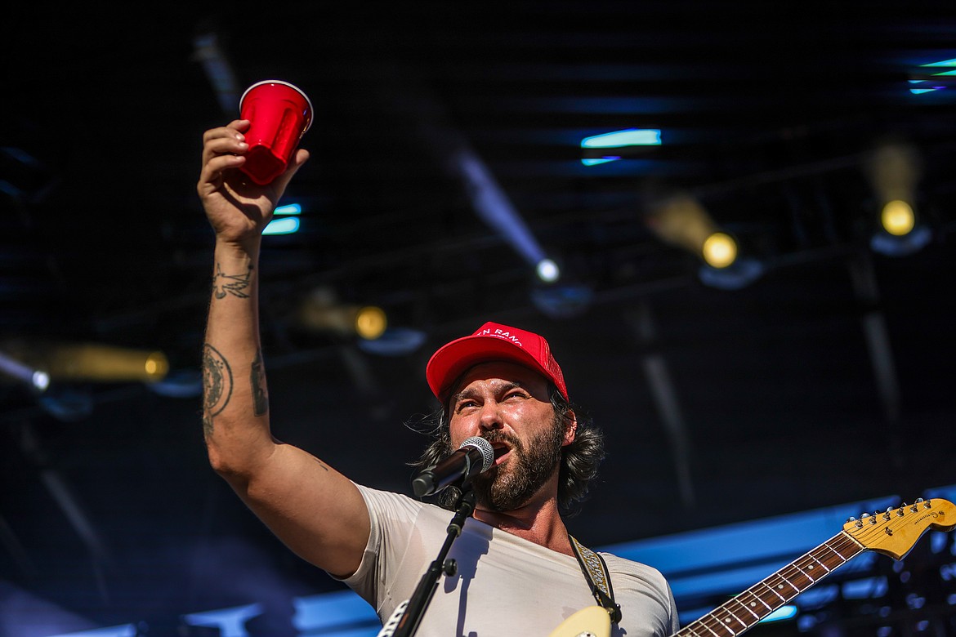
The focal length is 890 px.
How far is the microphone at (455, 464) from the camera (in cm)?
180.7
